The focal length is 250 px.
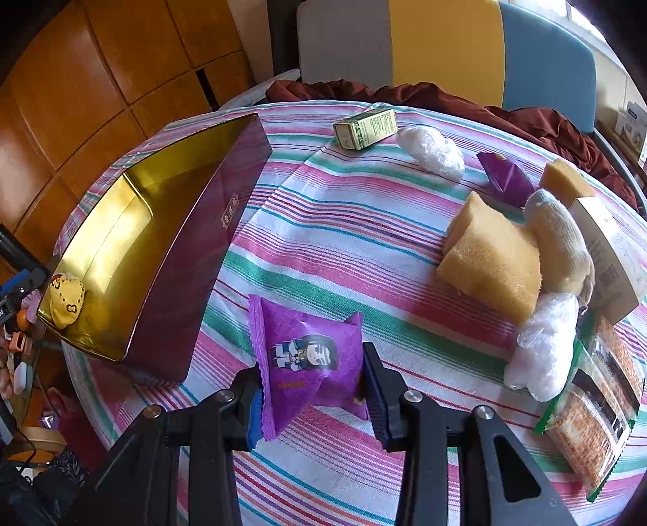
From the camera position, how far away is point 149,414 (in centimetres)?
5.9

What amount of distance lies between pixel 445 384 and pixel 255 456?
0.105m

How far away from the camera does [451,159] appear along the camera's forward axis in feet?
0.566

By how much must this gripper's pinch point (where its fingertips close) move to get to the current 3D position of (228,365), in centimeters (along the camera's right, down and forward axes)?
(-5.5, 1.3, 0.8)

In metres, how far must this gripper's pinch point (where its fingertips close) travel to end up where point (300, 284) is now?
0.047

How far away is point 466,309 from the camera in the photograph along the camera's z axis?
12.7 centimetres

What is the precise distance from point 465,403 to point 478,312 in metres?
0.053

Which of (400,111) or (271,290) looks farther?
(400,111)

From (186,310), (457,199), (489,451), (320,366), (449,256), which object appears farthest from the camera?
(457,199)

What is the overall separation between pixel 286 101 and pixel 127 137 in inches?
29.62

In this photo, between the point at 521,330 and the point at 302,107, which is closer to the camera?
the point at 521,330

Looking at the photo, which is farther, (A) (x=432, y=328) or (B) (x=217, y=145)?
(B) (x=217, y=145)

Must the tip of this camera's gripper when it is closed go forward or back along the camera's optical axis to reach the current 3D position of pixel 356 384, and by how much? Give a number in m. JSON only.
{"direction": "back", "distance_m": 0.035}

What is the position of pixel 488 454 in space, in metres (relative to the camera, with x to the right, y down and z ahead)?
(0.047, 0.047, 0.044)

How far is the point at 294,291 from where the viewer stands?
0.156 metres

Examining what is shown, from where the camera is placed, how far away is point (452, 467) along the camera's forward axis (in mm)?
85

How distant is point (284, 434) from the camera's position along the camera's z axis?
110 millimetres

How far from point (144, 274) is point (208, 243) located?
11.7 cm

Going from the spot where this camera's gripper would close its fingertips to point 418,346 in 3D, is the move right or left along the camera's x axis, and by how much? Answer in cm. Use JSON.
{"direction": "right", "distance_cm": 5.2}

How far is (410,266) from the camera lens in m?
0.150

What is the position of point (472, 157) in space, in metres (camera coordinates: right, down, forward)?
(0.165, -0.135, 0.205)

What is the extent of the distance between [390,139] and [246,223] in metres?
0.184

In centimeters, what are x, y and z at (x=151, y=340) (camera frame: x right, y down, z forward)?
(-9.0, 3.1, 11.1)

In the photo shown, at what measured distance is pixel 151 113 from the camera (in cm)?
68.1

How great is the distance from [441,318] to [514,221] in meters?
0.121

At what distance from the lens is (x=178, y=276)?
13.2 cm

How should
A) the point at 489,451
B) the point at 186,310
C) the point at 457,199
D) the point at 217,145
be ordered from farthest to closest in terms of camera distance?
the point at 217,145
the point at 457,199
the point at 186,310
the point at 489,451
